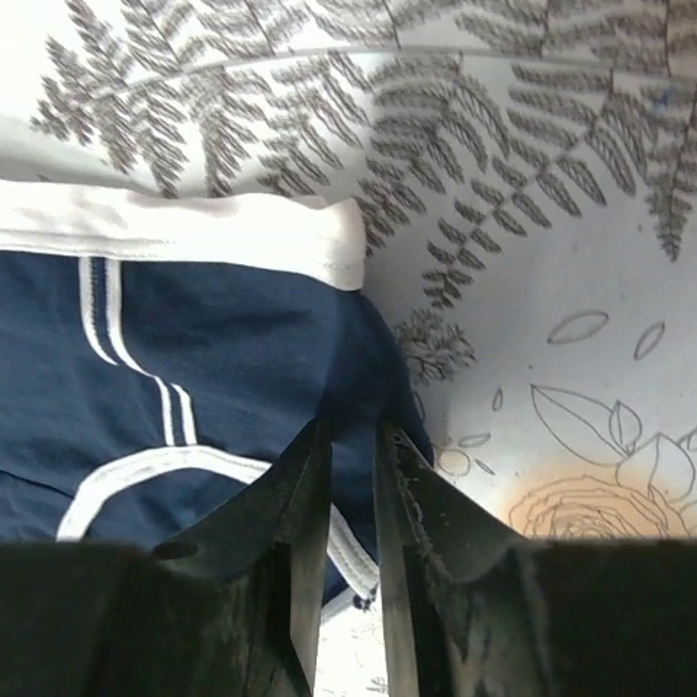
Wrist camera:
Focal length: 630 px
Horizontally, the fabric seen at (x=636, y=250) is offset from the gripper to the right.
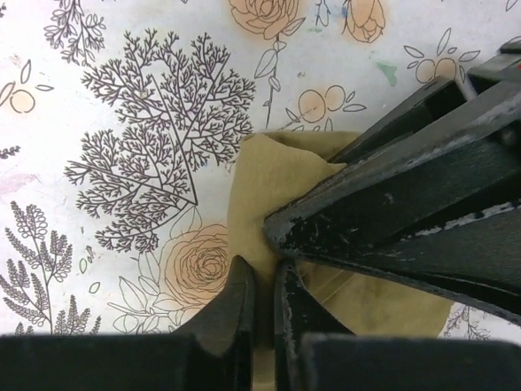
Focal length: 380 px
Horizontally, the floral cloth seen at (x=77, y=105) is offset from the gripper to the left.
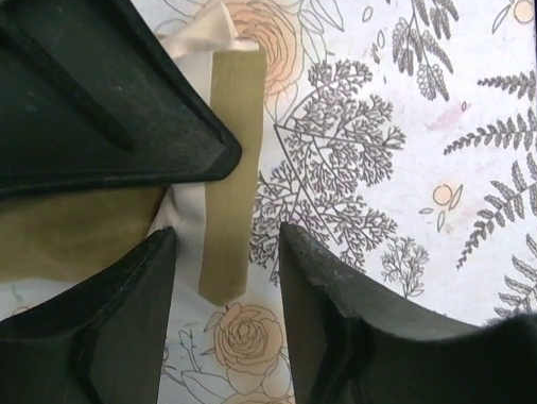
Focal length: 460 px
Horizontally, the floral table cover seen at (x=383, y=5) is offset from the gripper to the right.
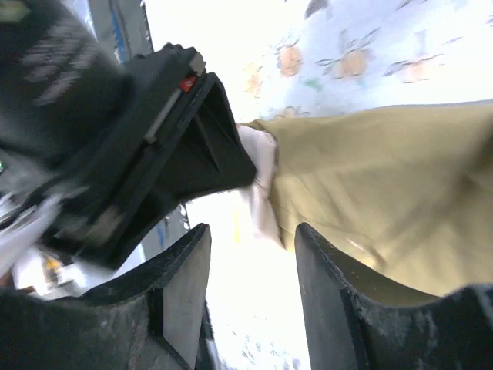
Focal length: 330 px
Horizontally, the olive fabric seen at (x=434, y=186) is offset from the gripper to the right.
